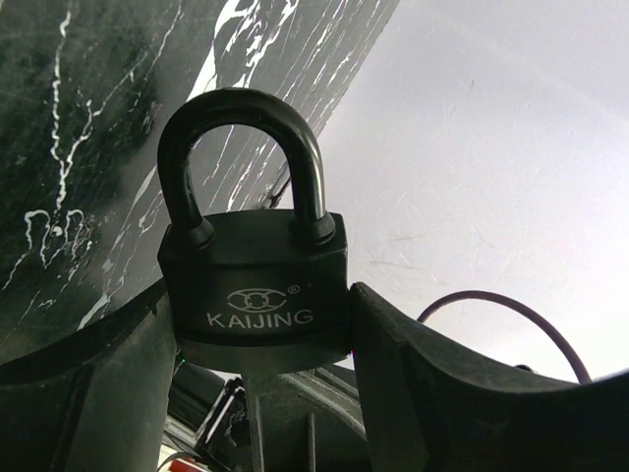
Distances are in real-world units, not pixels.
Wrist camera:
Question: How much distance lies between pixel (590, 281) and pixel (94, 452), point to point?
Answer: 74.0 cm

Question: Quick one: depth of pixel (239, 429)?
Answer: 38.6 cm

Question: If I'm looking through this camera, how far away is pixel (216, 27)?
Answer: 9.9 cm

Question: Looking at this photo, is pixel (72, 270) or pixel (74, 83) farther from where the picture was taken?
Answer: pixel (72, 270)

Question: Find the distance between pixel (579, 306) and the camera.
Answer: 66.9 cm

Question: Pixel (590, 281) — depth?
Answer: 66.4 cm

